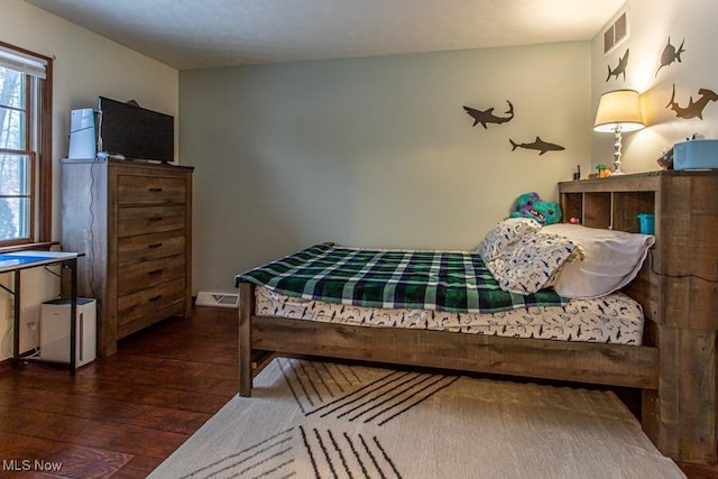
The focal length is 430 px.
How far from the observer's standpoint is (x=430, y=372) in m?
2.71

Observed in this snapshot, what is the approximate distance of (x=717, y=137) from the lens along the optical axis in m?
1.98

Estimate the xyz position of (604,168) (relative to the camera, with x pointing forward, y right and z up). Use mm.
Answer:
(3031, 1724, 497)

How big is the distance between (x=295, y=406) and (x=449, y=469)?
875mm

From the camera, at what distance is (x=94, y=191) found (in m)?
3.01

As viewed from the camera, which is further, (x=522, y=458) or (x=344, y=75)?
(x=344, y=75)

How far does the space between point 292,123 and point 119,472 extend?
3.16m

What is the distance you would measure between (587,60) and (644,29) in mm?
925

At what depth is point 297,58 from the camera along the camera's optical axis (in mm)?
3990

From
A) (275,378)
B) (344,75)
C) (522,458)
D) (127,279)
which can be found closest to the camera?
(522,458)

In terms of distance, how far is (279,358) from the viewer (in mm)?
2953

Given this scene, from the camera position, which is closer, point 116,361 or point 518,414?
point 518,414

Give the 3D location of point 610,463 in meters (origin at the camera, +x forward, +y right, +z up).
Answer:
(1.77, 1.03, -0.92)

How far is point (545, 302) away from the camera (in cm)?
206

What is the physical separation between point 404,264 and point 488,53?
2.03 m

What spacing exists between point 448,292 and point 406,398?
648mm

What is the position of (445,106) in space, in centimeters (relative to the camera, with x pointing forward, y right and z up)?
(379, 76, 117)

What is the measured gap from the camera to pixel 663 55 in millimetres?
2428

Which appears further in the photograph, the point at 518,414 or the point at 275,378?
the point at 275,378

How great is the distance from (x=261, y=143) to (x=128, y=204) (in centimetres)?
144

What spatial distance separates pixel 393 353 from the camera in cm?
226

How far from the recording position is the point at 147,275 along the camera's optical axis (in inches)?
134

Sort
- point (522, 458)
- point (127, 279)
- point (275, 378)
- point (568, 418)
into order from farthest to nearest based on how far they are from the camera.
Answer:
point (127, 279)
point (275, 378)
point (568, 418)
point (522, 458)
